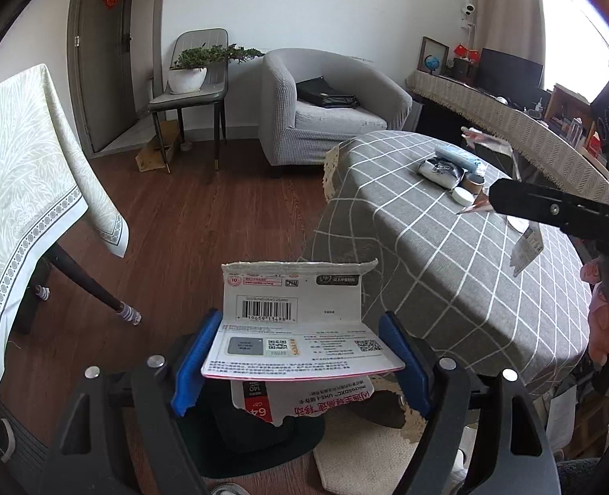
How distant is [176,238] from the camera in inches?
33.82

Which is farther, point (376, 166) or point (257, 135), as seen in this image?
point (257, 135)

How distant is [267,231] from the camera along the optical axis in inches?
36.89

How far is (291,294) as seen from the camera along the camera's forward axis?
11.6 centimetres

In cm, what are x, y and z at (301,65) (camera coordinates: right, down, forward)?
(-1.4, -107.8, 115.1)

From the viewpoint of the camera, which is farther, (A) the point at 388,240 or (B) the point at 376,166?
(B) the point at 376,166

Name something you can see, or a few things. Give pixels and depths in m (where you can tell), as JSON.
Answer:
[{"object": "grey armchair", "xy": [326, 108], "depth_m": 1.063}, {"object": "cream mat", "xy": [366, 458]}, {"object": "barcode", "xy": [267, 309], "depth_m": 0.114}, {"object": "potted plant", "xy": [191, 69], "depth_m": 0.881}]

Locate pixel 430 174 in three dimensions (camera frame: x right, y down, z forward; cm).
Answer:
(15.8, -9.1, 26.7)

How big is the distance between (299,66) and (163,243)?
3.981ft

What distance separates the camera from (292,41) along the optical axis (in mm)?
1119

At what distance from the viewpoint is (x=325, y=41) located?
114.2 cm

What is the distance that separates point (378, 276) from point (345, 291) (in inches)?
5.14

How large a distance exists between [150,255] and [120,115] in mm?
2014

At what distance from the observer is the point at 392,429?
0.464 metres

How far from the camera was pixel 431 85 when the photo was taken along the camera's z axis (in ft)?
3.844

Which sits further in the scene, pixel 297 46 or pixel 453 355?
pixel 297 46

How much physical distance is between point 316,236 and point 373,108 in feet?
3.837

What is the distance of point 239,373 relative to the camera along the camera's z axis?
0.072m
